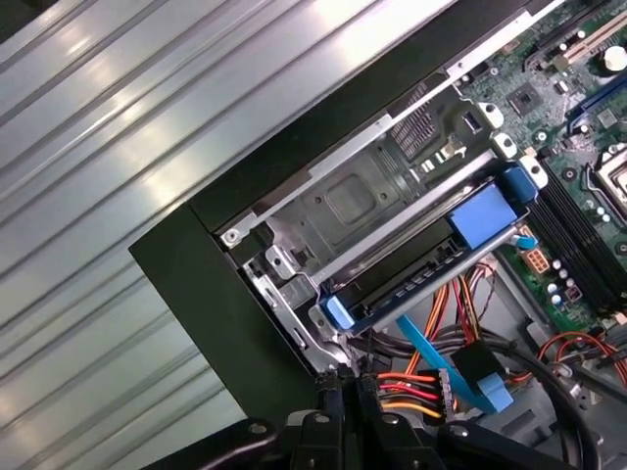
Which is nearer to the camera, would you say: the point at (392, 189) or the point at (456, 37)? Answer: point at (456, 37)
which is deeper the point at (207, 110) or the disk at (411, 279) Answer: point at (207, 110)
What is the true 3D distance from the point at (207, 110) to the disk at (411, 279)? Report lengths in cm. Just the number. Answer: 25.9
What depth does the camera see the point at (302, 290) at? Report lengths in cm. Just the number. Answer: 19.3
